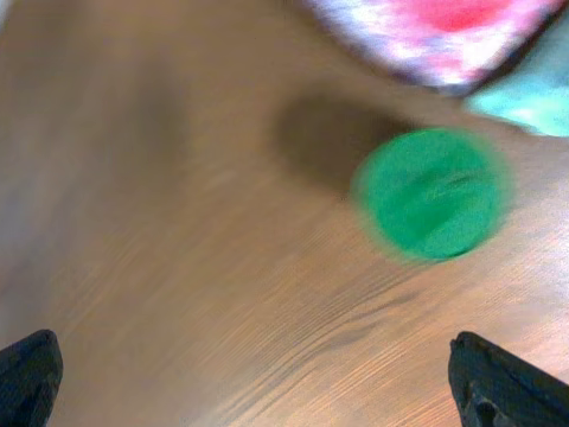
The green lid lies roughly 13.1 centimeters from the fingertips.
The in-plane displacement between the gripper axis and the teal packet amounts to 15.7 centimeters to the right and 4.5 centimeters up.
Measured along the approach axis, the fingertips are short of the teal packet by 12.8 centimeters.
